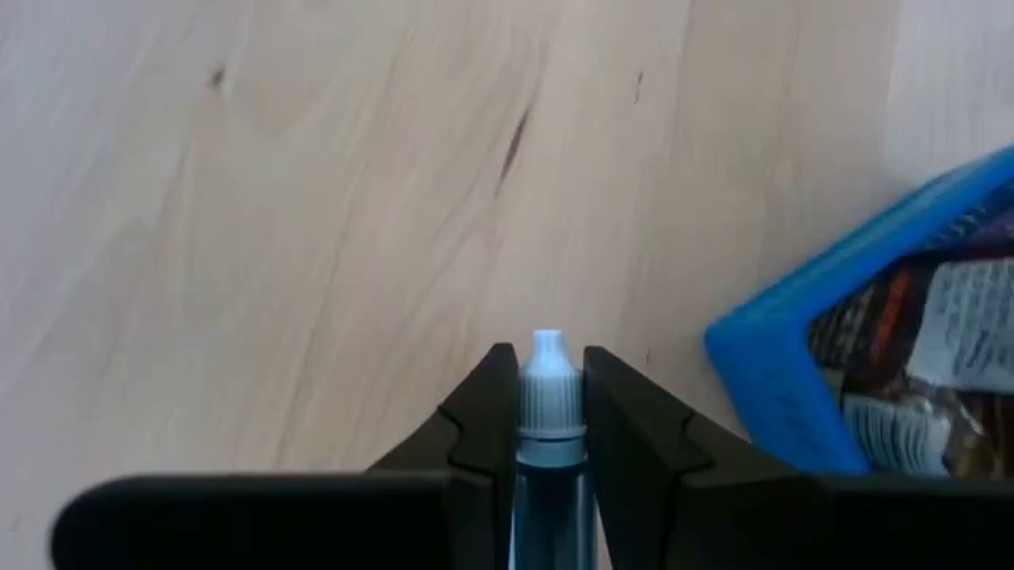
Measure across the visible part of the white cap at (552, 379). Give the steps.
Actual size ≈ 2.6 cm
Edge pixels: (552, 330), (552, 466)
Apparent size = 466 - 330 = 136 px
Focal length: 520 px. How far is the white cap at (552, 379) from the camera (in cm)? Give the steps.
Depth = focal length * actual size / apparent size = 520 * 2.6 / 136 = 9.9 cm
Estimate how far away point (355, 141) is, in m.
0.154
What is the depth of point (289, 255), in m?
0.147
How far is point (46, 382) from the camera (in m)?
0.130
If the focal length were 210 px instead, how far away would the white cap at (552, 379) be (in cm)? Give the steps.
Depth = focal length * actual size / apparent size = 210 * 2.6 / 136 = 4.0 cm
